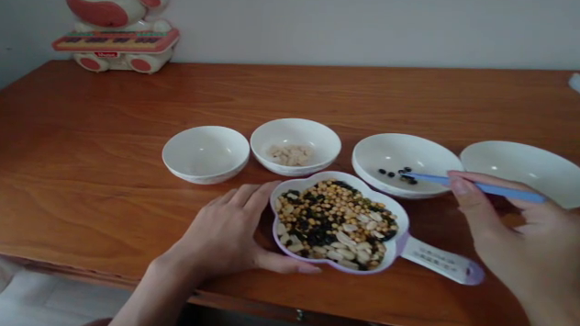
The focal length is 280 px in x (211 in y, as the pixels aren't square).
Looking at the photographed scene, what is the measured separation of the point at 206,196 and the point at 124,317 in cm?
18.3

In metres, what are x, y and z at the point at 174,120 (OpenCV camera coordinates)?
(-0.216, -0.103, 0.493)

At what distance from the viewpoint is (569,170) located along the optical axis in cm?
38.9

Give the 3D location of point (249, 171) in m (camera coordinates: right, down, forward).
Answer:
(-0.059, 0.016, 0.402)

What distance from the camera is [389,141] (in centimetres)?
40.5

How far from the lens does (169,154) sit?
15.19 inches

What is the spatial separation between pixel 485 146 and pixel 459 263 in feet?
0.65

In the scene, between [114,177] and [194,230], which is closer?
[194,230]

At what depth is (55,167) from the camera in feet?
1.29

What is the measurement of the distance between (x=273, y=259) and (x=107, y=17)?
677 millimetres

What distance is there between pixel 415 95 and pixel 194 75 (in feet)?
1.54

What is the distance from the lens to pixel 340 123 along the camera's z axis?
1.673 feet

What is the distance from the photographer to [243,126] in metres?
0.49

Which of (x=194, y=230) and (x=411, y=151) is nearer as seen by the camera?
(x=194, y=230)

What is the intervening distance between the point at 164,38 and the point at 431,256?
641mm

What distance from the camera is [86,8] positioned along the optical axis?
47.7 cm

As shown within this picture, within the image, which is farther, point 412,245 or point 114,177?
point 114,177

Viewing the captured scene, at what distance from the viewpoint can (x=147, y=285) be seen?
10.32 inches

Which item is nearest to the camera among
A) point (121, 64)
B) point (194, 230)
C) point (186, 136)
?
point (194, 230)

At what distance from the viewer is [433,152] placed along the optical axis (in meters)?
0.41

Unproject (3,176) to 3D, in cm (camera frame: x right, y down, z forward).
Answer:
(-45.3, 3.3, 37.4)

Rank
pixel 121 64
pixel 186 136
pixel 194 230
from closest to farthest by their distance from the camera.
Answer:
pixel 194 230, pixel 186 136, pixel 121 64

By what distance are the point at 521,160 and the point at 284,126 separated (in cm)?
28.7
